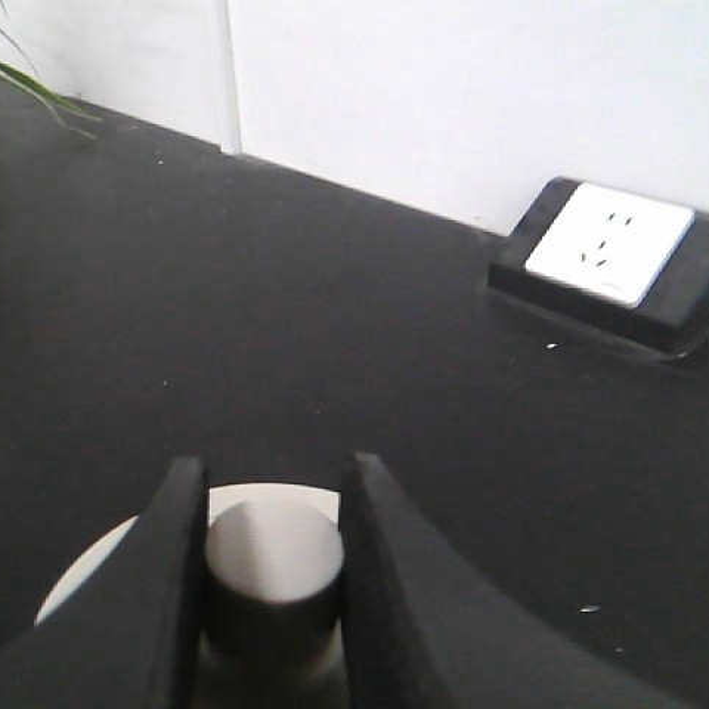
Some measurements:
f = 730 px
The depth of the socket seen at (610, 242) is 54 cm.
A gripper closing on the socket seen at (610, 242) needs an opening of about 8 cm.
